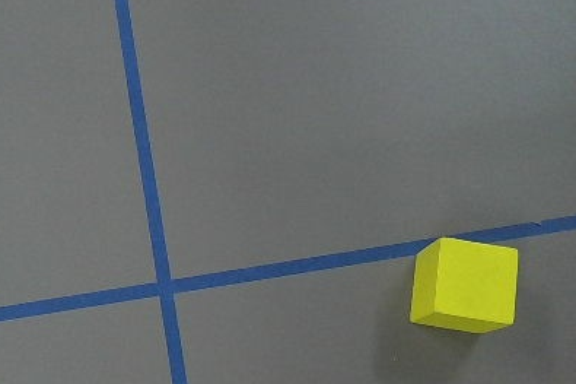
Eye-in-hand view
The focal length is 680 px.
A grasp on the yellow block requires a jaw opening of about seven centimetres.
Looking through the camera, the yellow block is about forty-two centimetres away.
